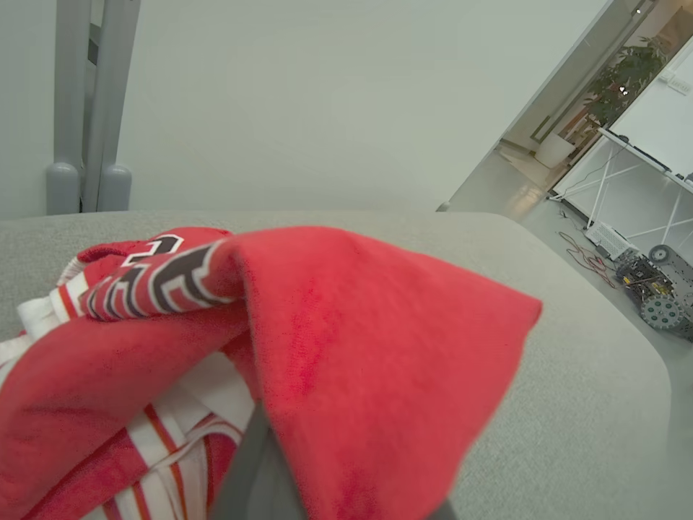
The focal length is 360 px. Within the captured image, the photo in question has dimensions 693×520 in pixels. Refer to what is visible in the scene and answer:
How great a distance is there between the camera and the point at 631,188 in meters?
3.131

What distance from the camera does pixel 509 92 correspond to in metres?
0.915

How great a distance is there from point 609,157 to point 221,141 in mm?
3740

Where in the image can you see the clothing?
[362,347]

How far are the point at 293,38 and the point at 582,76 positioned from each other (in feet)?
15.409

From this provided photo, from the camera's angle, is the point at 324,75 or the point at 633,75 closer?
the point at 324,75

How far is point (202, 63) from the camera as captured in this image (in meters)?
0.482

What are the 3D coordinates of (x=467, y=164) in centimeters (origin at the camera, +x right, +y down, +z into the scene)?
(35.6, -28.3, 107.7)

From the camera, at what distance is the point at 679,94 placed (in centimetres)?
286.7

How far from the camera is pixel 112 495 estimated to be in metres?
0.100

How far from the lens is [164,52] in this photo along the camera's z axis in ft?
1.460

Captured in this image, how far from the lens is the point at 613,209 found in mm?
3219

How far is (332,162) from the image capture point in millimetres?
769

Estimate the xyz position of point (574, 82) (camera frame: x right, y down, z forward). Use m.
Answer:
(2.517, -1.964, 4.029)

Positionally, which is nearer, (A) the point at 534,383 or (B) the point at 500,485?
(B) the point at 500,485

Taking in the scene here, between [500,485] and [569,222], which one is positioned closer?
[500,485]

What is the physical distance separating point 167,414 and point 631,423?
1.869 feet

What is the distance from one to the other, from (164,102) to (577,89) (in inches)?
192.40
